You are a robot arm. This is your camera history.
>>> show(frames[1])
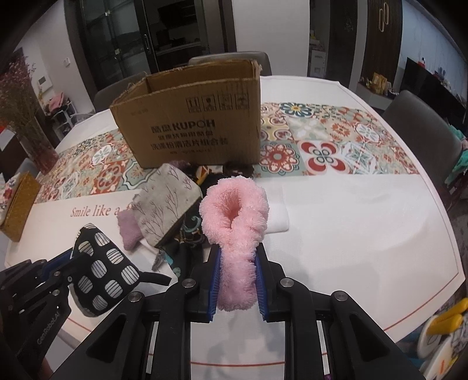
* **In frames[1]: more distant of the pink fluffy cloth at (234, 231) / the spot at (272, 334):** the spot at (272, 334)
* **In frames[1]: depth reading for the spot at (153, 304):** 6.4 cm
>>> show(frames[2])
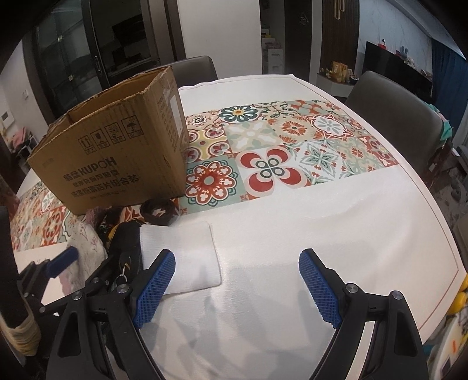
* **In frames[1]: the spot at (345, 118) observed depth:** 39.7 cm
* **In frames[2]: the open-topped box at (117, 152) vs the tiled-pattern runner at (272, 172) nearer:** the open-topped box
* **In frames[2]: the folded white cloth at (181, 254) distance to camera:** 19.3 cm
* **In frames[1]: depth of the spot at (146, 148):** 28.0 cm
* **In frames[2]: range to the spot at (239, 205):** 22.8 cm
